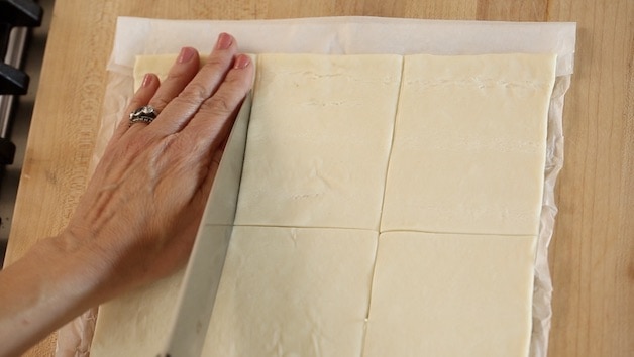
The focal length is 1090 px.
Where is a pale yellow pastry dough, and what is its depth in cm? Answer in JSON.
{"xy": [469, 143], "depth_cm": 67.3}
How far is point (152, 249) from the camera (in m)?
0.677
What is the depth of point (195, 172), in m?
0.690
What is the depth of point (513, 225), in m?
0.654
